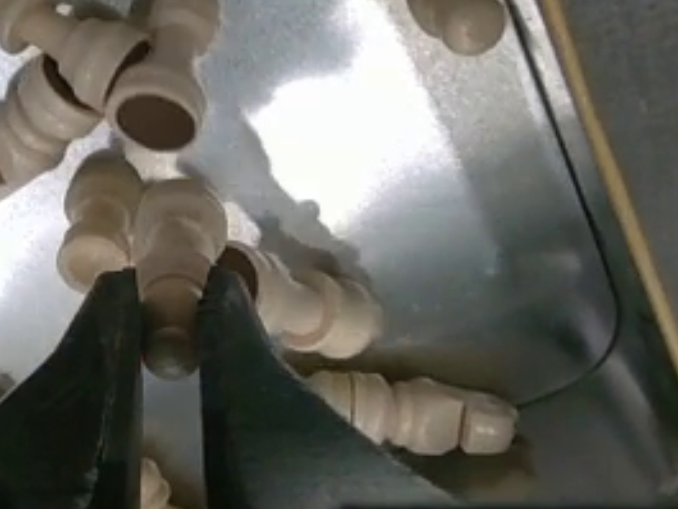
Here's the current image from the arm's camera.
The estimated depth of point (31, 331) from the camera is 22.4 cm.
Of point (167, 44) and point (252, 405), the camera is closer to point (252, 405).
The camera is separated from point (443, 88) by 20.8 cm.
